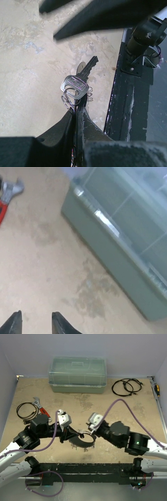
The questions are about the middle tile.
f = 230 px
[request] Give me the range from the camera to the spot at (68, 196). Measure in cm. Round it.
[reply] 64 centimeters
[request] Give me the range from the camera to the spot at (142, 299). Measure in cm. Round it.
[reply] 58 centimeters
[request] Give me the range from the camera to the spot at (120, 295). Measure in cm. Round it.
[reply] 61 centimeters
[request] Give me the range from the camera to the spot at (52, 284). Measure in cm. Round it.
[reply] 52 centimeters
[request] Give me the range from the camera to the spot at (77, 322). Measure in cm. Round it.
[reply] 49 centimeters
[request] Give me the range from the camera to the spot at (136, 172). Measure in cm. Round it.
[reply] 56 centimeters
